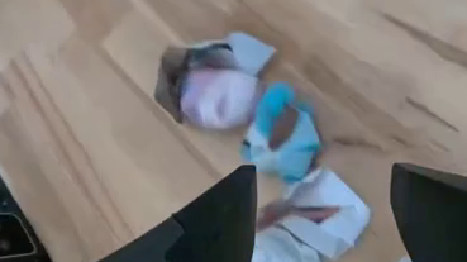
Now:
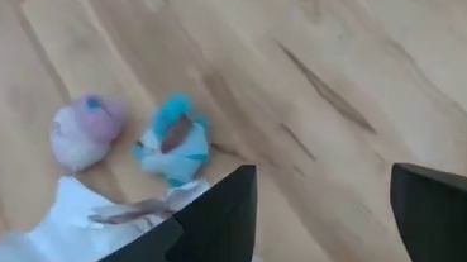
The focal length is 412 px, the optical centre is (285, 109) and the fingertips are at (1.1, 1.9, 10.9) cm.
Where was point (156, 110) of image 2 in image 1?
[257, 109]
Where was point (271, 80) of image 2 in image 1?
[379, 53]
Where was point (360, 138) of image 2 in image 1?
out of view
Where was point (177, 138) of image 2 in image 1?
[285, 132]
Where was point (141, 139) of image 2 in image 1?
[246, 138]
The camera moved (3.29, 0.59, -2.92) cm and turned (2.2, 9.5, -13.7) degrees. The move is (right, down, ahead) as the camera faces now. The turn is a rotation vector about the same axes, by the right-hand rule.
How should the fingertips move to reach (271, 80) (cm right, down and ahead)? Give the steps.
Same point in image 1: (379, 53)
Lens distortion: small
Without the rotation = (379, 53) rotated by (-2.2, -9.5, 13.7) degrees = (318, 85)
Parallax in x = 318 - 271 = 47 px
Pixels from centre = 318 - 285 = 33 px
Depth = (focal length × move right - pixels from centre × move ahead) / parallax = (412 × 3.29 - 33 × (-2.92)) / 47 = (1355.48 - (-96.36)) / 47 = 1451.84 / 47 = 30.9 cm
Right of the camera = (x - centre x) × depth / focal length = (271 - 285) × 30.9 / 412 = -1.0 cm
Down from the camera = (y - centre y) × depth / focal length = (80 - 109) × 30.9 / 412 = -2.2 cm
Offset = (right, down, depth) - fingertips = (-1.0, -2.2, 30.9) - (1.1, 1.9, 10.9) = (-2.1, -4.1, 20.0) cm
If I closed now, would that point be between the fingertips? no
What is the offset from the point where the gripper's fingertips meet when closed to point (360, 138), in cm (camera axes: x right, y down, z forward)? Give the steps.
Same point in image 1: out of view, so can't triangulate
Estimated depth ≈ 28.4 cm
Right of the camera = (x - centre x) × depth / focal length = (360 - 285) × 28.4 / 412 = 5.2 cm
Down from the camera = (y - centre y) × depth / focal length = (138 - 109) × 28.4 / 412 = 2.0 cm
Offset = (right, down, depth) - fingertips = (5.2, 2.0, 28.4) - (1.1, 1.9, 10.9) = (4.1, 0.1, 17.5) cm
If I closed now, would that point be between the fingertips? no
